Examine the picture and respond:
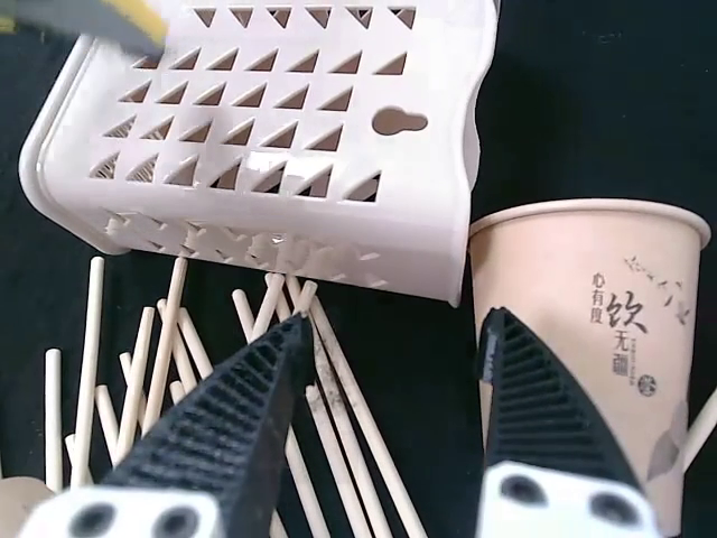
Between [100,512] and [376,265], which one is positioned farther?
[376,265]

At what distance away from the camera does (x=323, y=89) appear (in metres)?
0.163

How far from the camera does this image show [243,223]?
0.164 meters

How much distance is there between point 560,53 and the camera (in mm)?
228

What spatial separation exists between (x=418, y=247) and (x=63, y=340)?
0.174 metres

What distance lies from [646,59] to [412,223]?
0.485 feet

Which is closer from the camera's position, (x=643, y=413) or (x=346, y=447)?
(x=643, y=413)

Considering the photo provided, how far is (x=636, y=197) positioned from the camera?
19.8 cm

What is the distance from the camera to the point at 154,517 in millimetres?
76

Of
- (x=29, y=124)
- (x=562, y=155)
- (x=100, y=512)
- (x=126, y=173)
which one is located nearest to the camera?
(x=100, y=512)

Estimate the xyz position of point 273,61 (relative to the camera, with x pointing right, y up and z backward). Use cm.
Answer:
(-2.7, 6.9, -17.6)

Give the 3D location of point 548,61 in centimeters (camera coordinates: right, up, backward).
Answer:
(8.8, 8.9, -22.8)

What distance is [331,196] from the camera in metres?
0.150

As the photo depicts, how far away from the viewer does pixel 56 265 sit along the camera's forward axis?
246 mm

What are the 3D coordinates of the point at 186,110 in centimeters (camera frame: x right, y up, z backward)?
(-5.6, 5.1, -17.2)

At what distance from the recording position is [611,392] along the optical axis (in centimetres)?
14.1

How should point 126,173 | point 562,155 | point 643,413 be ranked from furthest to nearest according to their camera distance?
1. point 562,155
2. point 126,173
3. point 643,413

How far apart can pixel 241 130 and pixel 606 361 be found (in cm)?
12.9

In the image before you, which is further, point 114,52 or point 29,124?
point 29,124

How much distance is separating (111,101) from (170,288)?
82mm

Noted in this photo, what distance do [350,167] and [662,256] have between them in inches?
3.68

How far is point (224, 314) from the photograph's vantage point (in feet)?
0.721

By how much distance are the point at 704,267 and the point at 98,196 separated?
21.8cm
